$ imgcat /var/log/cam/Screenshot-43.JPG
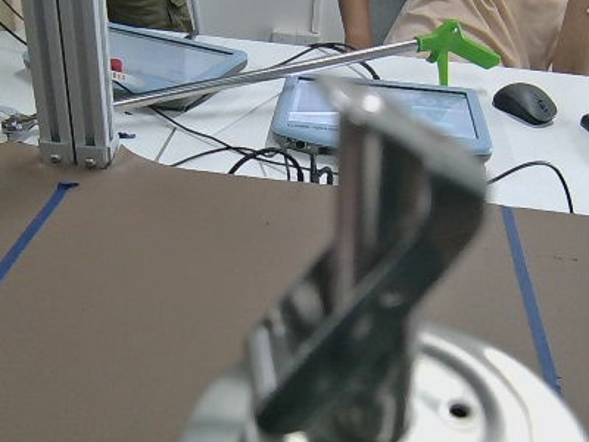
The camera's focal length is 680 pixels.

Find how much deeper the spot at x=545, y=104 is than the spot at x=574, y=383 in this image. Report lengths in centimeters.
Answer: 62.2 cm
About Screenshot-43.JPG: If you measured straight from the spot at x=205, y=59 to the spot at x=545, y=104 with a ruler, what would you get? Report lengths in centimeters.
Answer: 54.3 cm
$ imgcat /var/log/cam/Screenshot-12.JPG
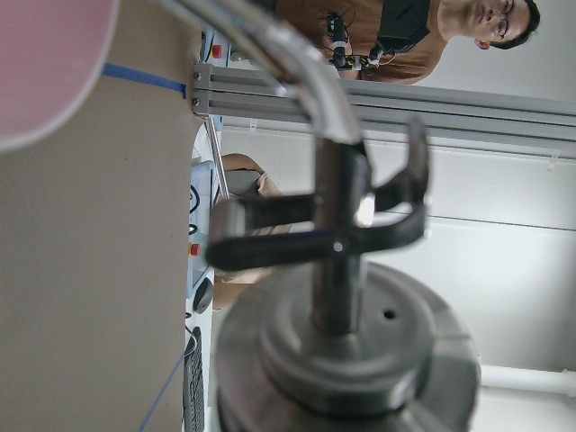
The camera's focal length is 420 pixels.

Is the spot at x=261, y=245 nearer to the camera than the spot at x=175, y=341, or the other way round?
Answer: the spot at x=261, y=245
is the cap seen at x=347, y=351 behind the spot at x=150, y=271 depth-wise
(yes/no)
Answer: no
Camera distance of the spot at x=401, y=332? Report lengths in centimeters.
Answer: 15.1 cm
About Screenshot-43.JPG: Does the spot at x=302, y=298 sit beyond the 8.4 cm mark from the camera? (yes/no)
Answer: yes
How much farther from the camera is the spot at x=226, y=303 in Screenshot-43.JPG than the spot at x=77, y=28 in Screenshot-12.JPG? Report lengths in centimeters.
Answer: 41.0 cm
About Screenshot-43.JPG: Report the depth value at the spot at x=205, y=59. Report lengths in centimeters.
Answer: 110.8 cm
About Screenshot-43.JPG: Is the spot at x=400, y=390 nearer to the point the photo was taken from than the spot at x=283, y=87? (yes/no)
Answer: yes
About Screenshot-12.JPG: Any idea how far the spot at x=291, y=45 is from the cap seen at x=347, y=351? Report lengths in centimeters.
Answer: 11.8 cm
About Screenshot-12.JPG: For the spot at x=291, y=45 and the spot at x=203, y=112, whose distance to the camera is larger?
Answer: the spot at x=203, y=112
